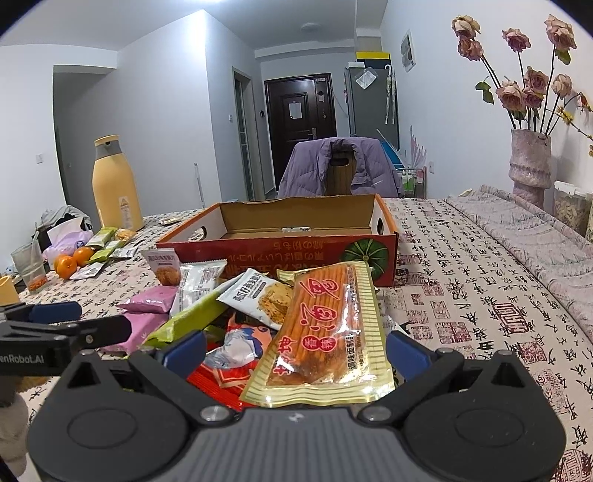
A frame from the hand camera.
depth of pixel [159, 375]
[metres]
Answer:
Maybe 0.07 metres.
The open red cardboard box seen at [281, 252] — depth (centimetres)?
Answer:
About 33 centimetres from the camera.
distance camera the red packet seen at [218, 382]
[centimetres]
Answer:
Depth: 19 centimetres.
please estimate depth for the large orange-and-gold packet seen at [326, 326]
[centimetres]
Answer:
It's roughly 21 centimetres from the lens.
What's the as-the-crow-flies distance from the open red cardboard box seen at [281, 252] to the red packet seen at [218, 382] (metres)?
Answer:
I'd say 0.18 metres.
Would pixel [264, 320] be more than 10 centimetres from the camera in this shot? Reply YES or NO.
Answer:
YES
